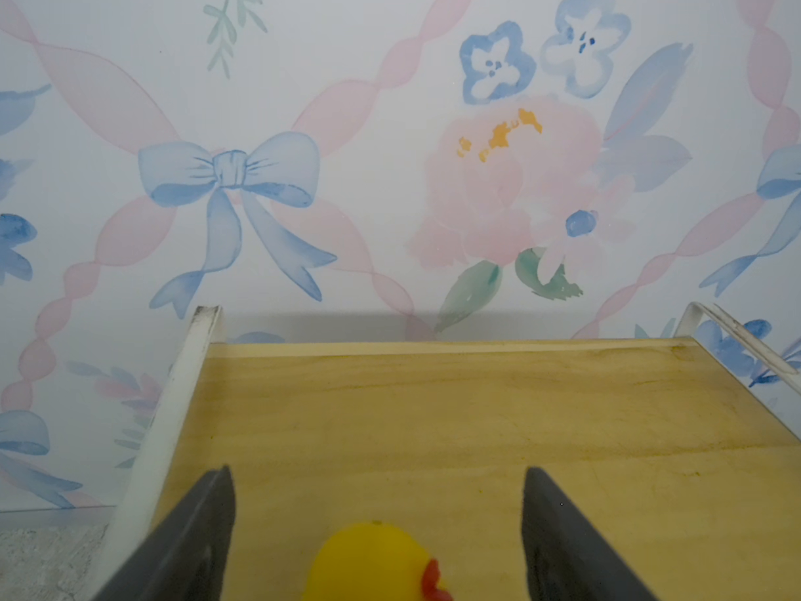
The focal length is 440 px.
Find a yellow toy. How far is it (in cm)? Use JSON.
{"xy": [374, 574], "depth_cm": 10.8}
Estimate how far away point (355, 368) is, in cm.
22.9
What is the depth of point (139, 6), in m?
0.302
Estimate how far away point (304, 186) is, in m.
0.373
